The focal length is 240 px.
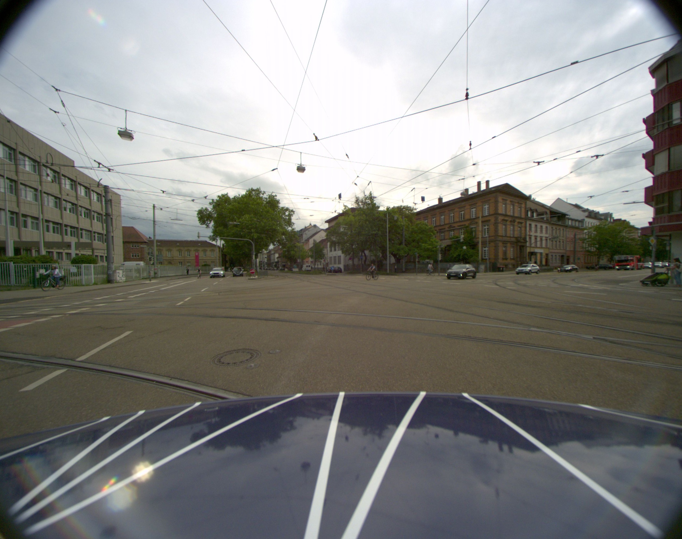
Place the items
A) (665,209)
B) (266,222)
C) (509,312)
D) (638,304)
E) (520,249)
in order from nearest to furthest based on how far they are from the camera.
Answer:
(509,312) < (638,304) < (665,209) < (266,222) < (520,249)

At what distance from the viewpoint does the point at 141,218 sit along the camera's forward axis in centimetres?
2574

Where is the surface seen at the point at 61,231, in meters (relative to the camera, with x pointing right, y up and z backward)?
(-51.43, 7.51, -43.81)

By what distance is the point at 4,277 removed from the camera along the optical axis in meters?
19.6

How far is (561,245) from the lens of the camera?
5993 cm

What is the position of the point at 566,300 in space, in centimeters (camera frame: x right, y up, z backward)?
(906, -114, -967)

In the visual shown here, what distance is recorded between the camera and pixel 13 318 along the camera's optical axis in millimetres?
8042

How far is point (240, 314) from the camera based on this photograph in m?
8.26

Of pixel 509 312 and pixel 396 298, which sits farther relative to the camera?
pixel 396 298

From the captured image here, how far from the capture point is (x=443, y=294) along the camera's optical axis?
11.6 m

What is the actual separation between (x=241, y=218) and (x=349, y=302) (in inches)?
1580

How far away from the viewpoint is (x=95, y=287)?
65.1 ft

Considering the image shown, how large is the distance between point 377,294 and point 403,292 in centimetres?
161

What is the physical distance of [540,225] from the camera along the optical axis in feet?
175

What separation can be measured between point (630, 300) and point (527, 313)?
19.9 feet

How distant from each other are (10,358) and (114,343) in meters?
1.41

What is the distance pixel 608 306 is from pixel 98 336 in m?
15.6

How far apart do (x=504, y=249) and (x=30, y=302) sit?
58.0 metres

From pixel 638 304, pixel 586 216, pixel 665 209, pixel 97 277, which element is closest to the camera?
pixel 638 304

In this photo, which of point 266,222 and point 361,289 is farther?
point 266,222

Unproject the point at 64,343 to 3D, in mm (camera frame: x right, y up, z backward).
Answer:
(-6189, -1588, -5342)

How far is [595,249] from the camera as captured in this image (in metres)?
60.3

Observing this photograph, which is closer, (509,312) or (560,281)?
(509,312)
